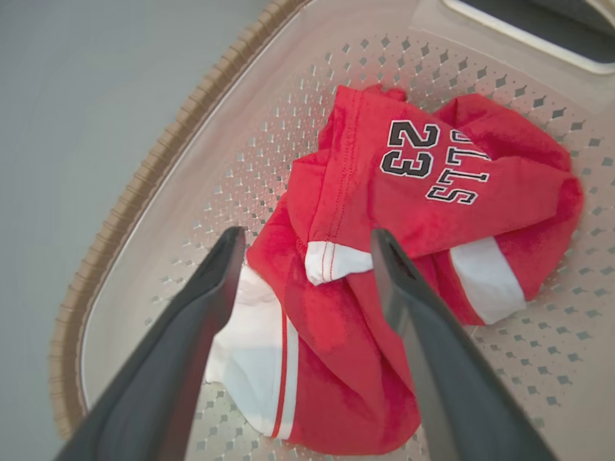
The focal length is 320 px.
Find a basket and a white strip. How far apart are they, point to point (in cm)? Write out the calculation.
Basket: pixel (598, 354), depth ≈ 14.8 cm
White strip: pixel (493, 290), depth ≈ 20.4 cm
Offset across the image ≈ 2.9 cm
Depth offset = 20.4 - 14.8 = 5.6 cm
Distance = sqrt(offset across the image^2 + depth offset^2) = sqrt(2.9^2 + 5.6^2) = 6.3 cm
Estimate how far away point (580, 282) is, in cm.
18.1
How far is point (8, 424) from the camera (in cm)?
29.5
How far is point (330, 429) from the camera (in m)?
0.196
